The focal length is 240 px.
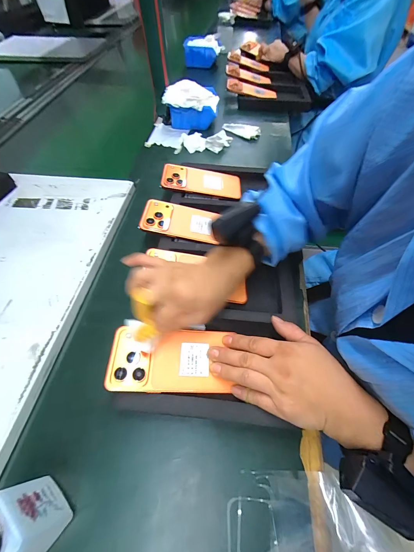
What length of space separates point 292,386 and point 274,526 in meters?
0.135

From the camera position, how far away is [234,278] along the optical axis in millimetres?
319

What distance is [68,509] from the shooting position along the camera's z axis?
24.6 centimetres

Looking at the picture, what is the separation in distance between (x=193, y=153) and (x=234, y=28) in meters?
1.076

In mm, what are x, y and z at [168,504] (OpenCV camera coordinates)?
(-39, 238, 257)

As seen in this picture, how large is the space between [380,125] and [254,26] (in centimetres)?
175.4

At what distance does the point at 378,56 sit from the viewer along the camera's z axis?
0.709m

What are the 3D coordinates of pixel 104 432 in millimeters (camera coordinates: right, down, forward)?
(-121, 185, 292)

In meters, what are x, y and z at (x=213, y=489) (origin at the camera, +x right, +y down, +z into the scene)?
(0.007, 0.227, 0.260)

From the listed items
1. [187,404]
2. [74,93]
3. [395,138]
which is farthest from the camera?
[74,93]

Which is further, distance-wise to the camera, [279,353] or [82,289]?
[82,289]

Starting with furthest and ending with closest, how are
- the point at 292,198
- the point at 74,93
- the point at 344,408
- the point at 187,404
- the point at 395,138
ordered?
the point at 74,93 > the point at 292,198 > the point at 187,404 > the point at 344,408 > the point at 395,138

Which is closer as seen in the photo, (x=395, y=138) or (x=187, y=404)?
(x=395, y=138)

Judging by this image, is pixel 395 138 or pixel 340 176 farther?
pixel 340 176

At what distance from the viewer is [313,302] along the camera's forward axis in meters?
0.459

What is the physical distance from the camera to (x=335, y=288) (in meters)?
0.303

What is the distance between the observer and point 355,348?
25.2cm

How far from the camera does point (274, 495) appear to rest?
0.255 metres

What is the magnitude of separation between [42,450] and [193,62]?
1270 mm

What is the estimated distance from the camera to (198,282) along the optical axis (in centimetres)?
28.2

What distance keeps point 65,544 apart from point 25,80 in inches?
61.35

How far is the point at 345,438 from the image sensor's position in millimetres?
243

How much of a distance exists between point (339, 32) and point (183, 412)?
104.2 cm
